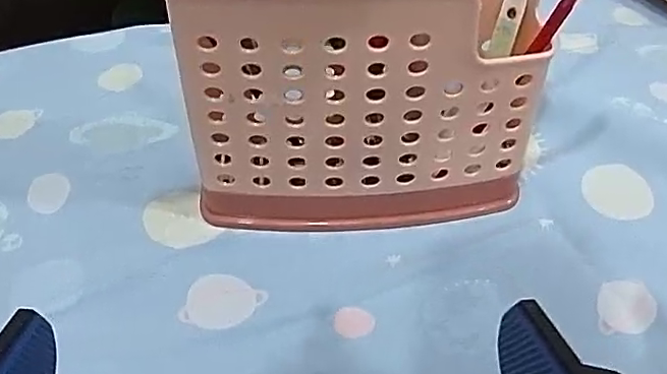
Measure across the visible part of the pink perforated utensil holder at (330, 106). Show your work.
Actual span ≈ 17.8 cm
Edges: (182, 88), (546, 72)
Span in the image = sqrt((546 - 182)^2 + (88 - 72)^2) = 364 px
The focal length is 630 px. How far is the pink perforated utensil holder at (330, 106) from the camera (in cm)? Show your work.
Distance from the camera = focal length * actual span / span in the image = 630 * 17.8 / 364 = 30.8 cm
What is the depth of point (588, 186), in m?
0.350
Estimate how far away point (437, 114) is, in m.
0.297
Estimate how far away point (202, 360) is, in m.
0.285
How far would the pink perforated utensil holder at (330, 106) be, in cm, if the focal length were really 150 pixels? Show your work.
Distance from the camera = focal length * actual span / span in the image = 150 * 17.8 / 364 = 7.3 cm
